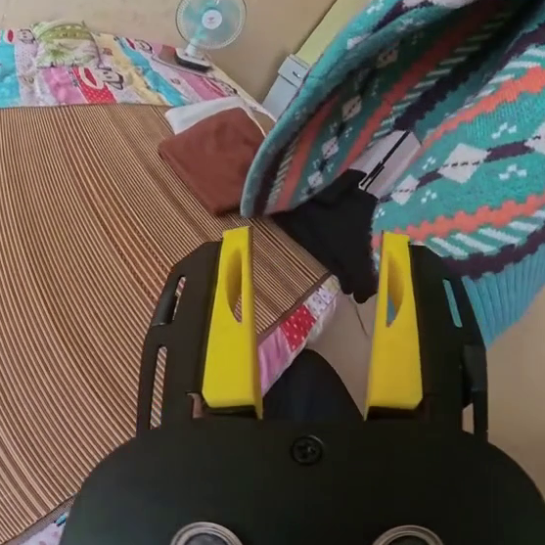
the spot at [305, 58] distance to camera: 208.5 centimetres
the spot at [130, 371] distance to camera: 37.9 centimetres
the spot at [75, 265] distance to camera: 43.2 centimetres
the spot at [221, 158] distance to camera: 74.7 centimetres
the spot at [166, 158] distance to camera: 70.0 centimetres
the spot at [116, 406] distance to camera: 33.7 centimetres
